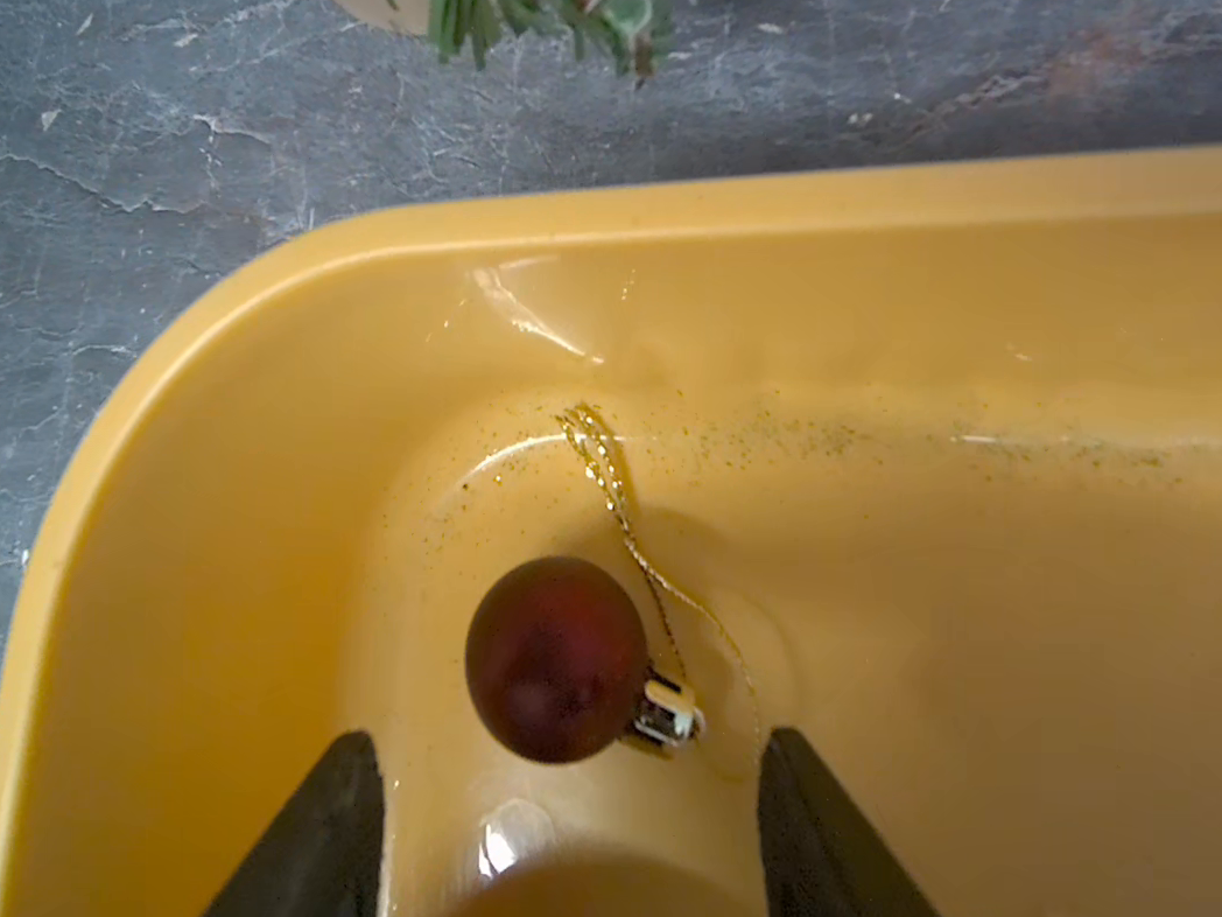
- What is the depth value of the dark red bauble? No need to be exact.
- 11 cm.
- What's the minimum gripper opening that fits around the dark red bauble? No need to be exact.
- 3 cm.
